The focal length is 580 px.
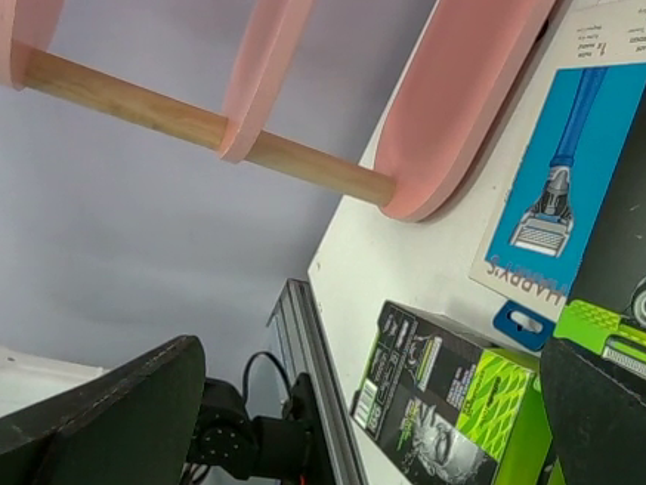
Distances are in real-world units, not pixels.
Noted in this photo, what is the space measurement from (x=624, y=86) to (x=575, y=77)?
45mm

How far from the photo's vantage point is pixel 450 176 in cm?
47.7

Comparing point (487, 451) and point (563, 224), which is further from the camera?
point (563, 224)

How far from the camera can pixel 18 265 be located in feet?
2.539

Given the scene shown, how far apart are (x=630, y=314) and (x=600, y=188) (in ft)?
0.293

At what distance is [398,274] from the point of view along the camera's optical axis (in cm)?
56.2

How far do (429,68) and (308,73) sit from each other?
0.662ft

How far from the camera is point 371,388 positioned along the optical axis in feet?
1.407

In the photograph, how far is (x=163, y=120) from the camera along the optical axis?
19.25 inches

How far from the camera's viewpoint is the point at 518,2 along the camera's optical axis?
447mm

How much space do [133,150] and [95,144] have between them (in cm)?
4.3

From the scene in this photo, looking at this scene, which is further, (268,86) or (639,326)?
(268,86)

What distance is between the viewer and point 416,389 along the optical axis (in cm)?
37.3

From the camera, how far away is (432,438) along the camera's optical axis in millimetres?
341

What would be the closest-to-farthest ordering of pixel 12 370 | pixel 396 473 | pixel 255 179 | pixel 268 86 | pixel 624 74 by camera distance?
1. pixel 624 74
2. pixel 268 86
3. pixel 396 473
4. pixel 12 370
5. pixel 255 179

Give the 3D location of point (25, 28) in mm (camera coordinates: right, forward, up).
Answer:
(-200, 415, 144)

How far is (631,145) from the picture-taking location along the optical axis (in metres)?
0.265

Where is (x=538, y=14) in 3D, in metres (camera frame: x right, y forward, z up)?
(0.162, 0.429, 0.172)

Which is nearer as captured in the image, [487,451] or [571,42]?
[487,451]

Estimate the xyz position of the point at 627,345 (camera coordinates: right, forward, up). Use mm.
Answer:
(130, 236, -44)

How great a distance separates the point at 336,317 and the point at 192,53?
344 mm

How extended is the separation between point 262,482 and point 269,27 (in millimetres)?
549

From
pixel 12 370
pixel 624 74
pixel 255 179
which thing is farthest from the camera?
pixel 255 179
